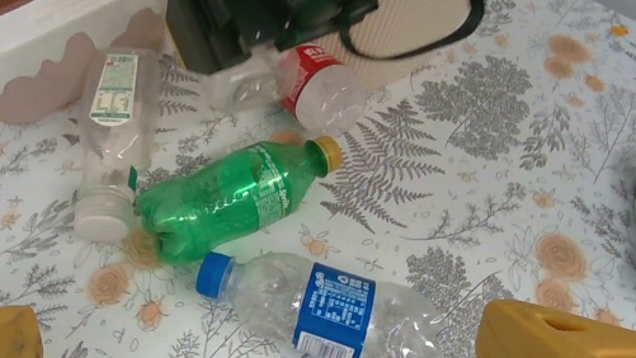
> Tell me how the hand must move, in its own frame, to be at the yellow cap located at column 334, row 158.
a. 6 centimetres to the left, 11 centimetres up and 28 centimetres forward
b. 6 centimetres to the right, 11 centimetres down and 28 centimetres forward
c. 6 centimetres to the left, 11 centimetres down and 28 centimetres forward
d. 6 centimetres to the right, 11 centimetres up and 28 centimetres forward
b
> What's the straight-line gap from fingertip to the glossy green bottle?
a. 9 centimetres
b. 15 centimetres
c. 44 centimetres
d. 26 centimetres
d
